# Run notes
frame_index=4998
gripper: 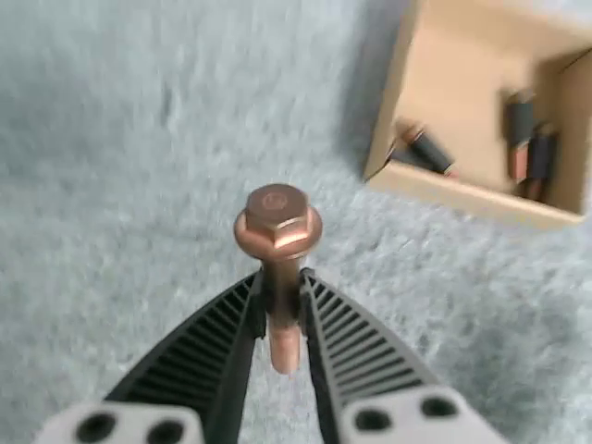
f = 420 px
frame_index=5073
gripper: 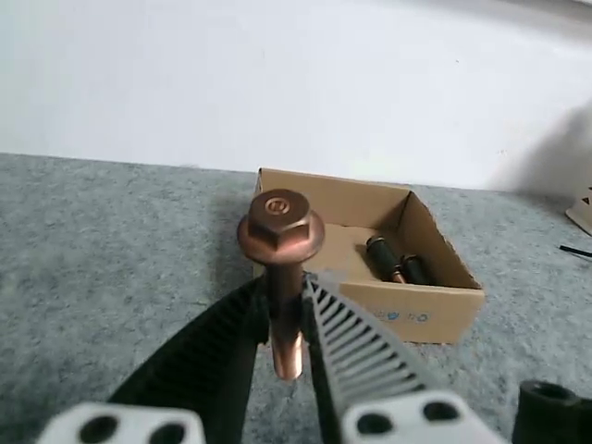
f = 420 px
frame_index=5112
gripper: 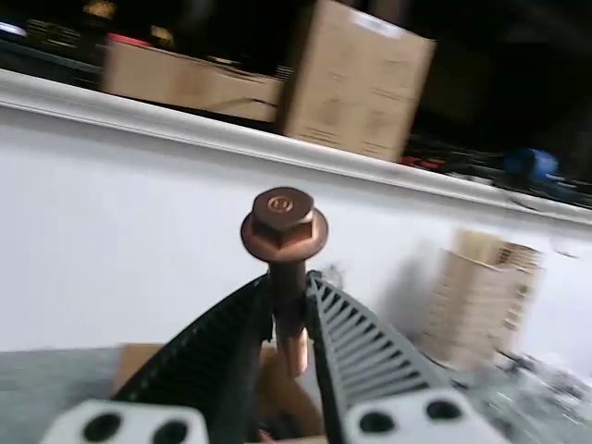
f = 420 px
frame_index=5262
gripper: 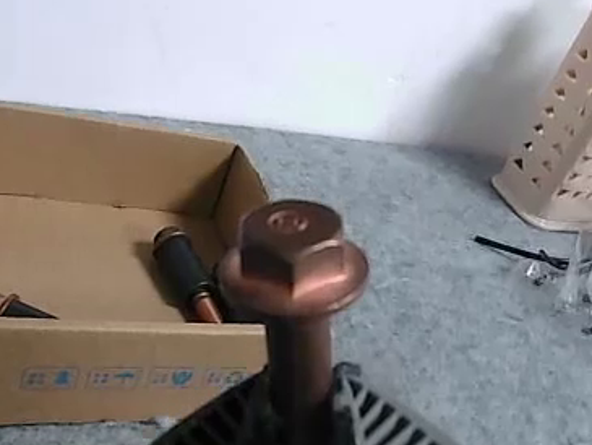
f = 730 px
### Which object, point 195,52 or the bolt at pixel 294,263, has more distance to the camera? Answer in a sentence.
Between the bolt at pixel 294,263 and point 195,52, the one that lies farther from the camera is point 195,52.

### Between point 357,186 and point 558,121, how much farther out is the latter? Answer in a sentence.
The camera's distance to point 558,121 is greater than its distance to point 357,186 by 94 mm.

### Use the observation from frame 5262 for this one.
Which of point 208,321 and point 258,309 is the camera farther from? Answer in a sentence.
Between point 208,321 and point 258,309, the more distant from the lens is point 208,321.

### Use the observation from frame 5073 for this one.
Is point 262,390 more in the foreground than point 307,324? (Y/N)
N

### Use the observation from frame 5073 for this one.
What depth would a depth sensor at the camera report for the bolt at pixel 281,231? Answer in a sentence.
The camera is separated from the bolt at pixel 281,231 by 99 mm.

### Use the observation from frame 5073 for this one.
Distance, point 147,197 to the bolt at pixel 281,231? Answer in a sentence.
The actual distance between point 147,197 and the bolt at pixel 281,231 is close to 325 mm.

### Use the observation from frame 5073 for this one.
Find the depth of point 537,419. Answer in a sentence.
The z-distance from the camera to point 537,419 is 134 mm.

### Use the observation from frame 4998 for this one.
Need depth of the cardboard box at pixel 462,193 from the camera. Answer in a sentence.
Judging by eye, the cardboard box at pixel 462,193 is 305 mm from the camera.

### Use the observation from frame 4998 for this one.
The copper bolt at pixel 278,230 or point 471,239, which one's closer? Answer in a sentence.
Measured from the camera, the closer of point 471,239 and the copper bolt at pixel 278,230 is the copper bolt at pixel 278,230.

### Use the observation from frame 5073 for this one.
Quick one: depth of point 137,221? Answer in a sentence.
Point 137,221 sits 357 mm from the camera.

